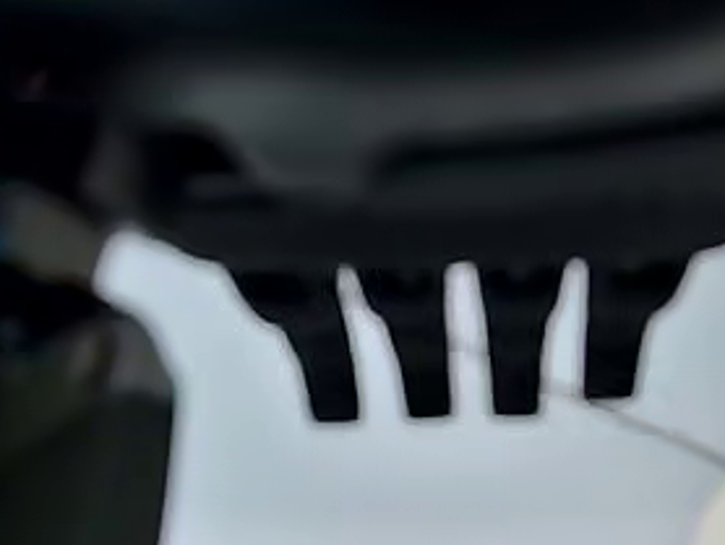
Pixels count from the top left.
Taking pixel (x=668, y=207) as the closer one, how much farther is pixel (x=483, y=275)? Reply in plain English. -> Pixel (x=483, y=275) sits 2.9 cm further back.
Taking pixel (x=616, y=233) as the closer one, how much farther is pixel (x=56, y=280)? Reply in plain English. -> Pixel (x=56, y=280) sits 2.0 cm further back.
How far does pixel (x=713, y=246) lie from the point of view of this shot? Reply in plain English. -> 7.5 cm or so.
